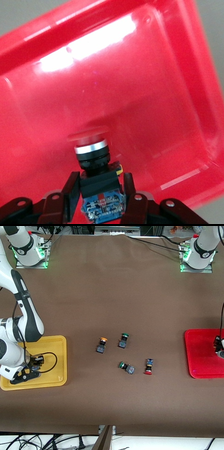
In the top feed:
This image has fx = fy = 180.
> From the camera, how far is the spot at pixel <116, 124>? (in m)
Somewhere near 0.22 m.
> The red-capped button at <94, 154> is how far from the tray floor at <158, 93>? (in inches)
Approximately 4 in.
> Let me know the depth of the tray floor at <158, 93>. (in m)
About 0.21 m from the camera.
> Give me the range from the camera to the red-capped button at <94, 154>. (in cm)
It's 15 cm away.
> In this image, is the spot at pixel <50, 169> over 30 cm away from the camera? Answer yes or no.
no
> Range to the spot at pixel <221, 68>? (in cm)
That's 21 cm.
